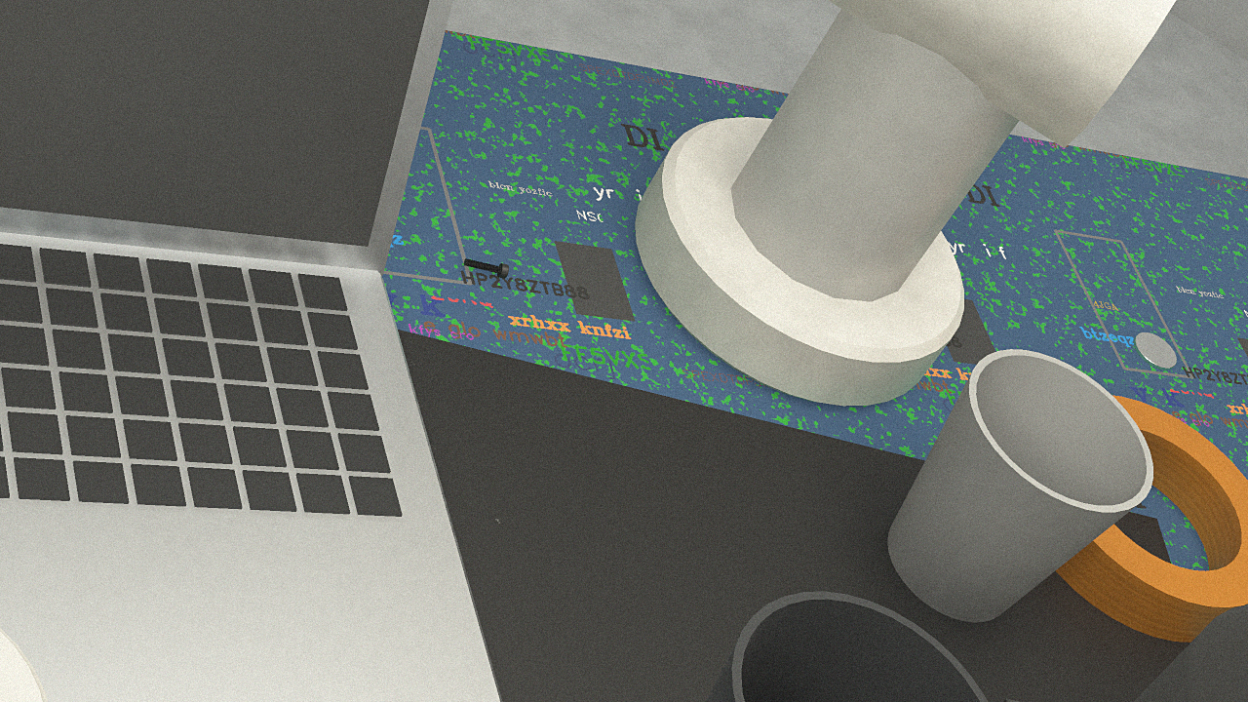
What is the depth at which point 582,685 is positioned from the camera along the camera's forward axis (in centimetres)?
77.5

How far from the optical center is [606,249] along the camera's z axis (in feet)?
3.101

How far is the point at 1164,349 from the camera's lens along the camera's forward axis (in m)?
1.066

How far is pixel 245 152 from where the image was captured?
2.668 feet

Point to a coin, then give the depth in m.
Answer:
(1154,351), 1.061 m

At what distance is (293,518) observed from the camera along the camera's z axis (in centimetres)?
75.6

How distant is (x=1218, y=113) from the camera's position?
2.971 metres

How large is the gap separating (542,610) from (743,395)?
0.165m

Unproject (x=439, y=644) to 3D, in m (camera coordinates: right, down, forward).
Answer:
(-0.060, 0.096, 0.745)

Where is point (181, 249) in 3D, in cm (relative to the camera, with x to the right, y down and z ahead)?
(-15.9, -3.7, 82.0)

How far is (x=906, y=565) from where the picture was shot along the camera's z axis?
876 millimetres

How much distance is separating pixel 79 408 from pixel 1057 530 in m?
0.348

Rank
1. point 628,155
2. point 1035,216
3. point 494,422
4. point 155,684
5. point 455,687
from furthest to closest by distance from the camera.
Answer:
1. point 1035,216
2. point 628,155
3. point 494,422
4. point 455,687
5. point 155,684

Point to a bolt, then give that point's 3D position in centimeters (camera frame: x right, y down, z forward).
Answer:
(499,269), at (-4.9, -3.2, 90.1)

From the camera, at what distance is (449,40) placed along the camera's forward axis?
99.9 centimetres

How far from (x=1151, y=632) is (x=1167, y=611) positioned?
0.013 meters

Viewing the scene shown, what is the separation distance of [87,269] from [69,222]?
0.062 feet

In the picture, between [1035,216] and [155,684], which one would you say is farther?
[1035,216]

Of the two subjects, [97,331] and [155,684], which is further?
[97,331]
